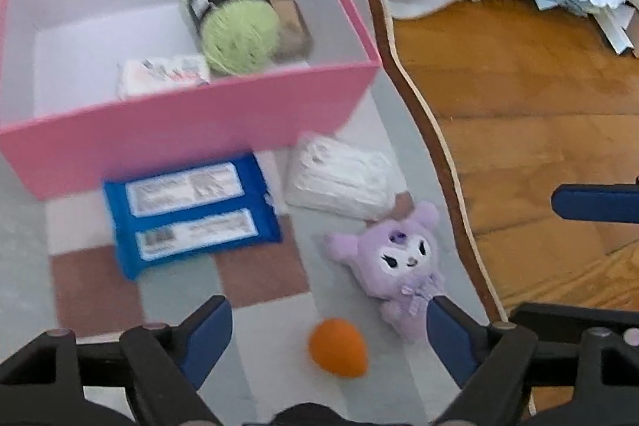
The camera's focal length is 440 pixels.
1. A list of the two items meant to run from left to right was accidentally written right to left. Which item heads that mistaken list, the purple plush or the blue wipes pack?
The purple plush
2. After rotating this photo by 180 degrees, is the orange ball to the right or left of the white packet at pixel (165, 71)?
Left
3. Listing them right to left as the camera sees them, which should I name first, the blue wipes pack or the purple plush?
The purple plush
4. Reading the picture upward from its lower edge, which comes last, the white packet at pixel (165, 71) or the purple plush?
The white packet
5. Suppose the image is mirrored across its horizontal midline. Is the white packet at pixel (165, 71) then left or right of centre?
Left
